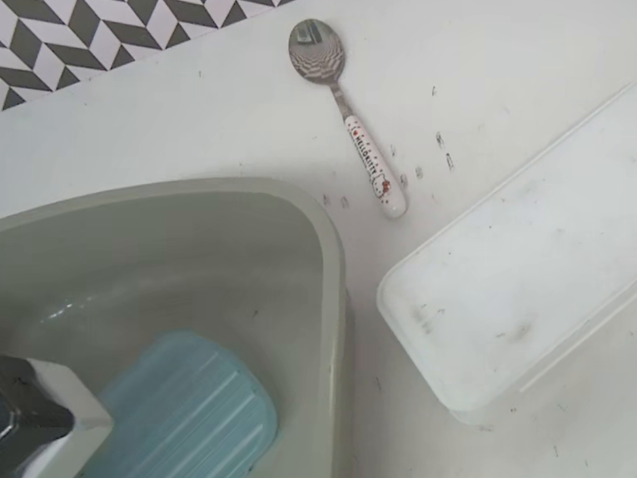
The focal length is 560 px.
(1) Estimate the distance from the camera to the point at (178,455).
Solution: 29.3 centimeters
(2) From the camera, how far is the point at (294,146)?
Solution: 41.1 centimeters
(3) Give me the depth of the spoon.
Solution: 39.0 centimeters
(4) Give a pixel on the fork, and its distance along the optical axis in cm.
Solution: not in view
